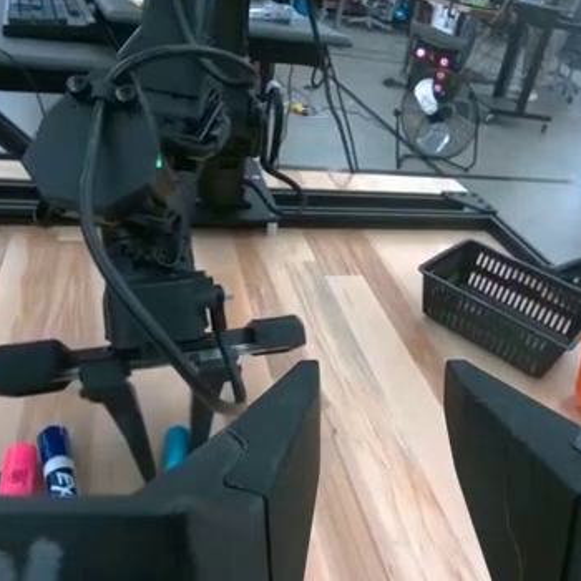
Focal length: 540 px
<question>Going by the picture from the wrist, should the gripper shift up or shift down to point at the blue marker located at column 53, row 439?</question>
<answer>down</answer>
